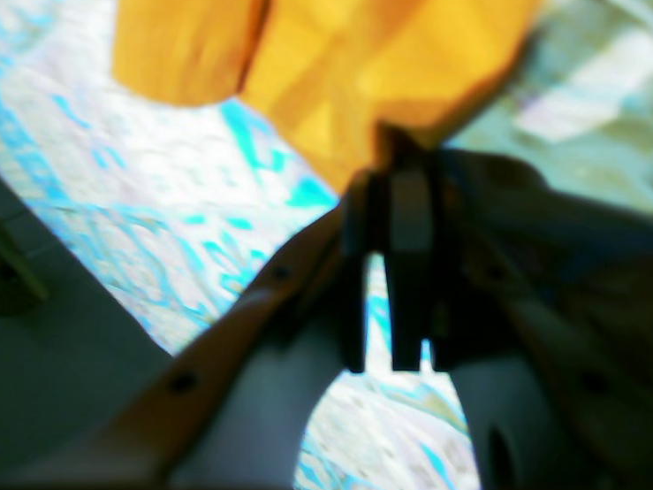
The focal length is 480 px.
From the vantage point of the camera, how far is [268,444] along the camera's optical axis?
0.076m

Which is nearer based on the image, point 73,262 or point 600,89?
point 600,89

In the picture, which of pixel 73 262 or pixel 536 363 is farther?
pixel 73 262

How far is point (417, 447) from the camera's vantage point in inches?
8.04

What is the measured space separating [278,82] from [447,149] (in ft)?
0.186

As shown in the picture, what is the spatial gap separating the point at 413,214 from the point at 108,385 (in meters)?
1.995

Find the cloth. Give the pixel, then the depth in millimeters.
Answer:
[375,23], 97 millimeters

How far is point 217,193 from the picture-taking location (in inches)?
8.10

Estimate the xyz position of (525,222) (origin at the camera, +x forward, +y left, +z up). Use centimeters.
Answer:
(9.8, -4.3, 0.5)

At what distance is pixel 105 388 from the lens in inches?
72.71

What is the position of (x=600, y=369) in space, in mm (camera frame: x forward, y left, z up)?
(60, -37, -17)

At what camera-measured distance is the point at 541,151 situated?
8.6cm

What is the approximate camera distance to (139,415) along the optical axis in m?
0.062

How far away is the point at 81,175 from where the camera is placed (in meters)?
0.334

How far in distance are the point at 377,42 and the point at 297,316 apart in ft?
0.193

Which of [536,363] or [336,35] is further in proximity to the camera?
[336,35]

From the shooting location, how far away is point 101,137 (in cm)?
26.7

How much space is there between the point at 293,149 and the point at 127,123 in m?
0.115
